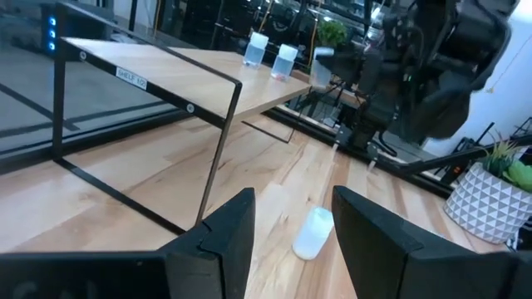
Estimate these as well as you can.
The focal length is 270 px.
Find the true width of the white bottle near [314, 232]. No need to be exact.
3 centimeters
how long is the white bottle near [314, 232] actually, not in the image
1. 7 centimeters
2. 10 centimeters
1. 7 centimeters
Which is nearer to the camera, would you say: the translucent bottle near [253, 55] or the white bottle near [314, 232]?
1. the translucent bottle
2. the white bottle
2. the white bottle
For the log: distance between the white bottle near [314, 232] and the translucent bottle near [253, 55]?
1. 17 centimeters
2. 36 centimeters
2. 36 centimeters
